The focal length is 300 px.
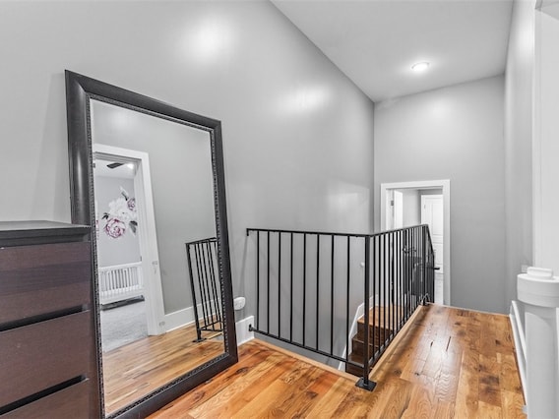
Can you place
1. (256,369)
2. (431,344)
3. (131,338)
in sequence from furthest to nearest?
(431,344) → (256,369) → (131,338)

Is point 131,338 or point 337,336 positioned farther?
point 337,336

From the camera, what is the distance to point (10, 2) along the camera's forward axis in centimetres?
115

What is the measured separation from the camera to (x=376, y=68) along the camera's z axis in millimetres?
3630

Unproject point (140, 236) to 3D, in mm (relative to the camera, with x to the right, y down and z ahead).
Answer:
(-701, 136, 1516)

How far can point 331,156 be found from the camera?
3.47m

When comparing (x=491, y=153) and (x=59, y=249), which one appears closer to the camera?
(x=59, y=249)

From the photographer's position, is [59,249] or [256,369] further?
[256,369]

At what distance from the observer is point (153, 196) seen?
5.22ft

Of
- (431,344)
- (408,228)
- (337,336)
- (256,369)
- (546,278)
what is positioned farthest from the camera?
(337,336)

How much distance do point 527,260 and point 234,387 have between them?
1760 millimetres

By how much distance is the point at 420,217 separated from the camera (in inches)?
270

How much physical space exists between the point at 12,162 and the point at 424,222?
7.08 metres

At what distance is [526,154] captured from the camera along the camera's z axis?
1691 mm

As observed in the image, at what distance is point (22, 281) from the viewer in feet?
2.59

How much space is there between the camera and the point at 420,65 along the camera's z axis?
3.56m

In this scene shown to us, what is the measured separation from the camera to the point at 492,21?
2760 millimetres

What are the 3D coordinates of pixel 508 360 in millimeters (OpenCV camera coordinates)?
(1512, 1000, 2031)

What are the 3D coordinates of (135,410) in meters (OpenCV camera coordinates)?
(-0.64, 0.89, 1.33)

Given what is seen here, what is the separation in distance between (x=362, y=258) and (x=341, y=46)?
8.55ft

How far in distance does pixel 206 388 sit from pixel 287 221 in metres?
1.45

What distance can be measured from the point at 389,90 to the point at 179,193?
12.0ft

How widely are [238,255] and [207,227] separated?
0.41m
